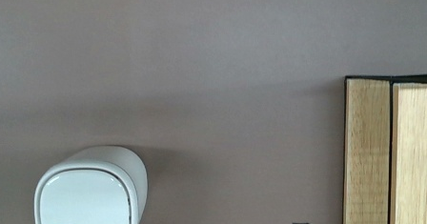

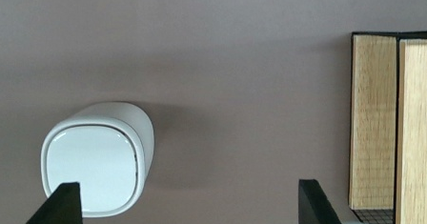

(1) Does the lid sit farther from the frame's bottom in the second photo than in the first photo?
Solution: yes
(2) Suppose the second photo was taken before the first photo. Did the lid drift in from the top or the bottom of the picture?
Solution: the top
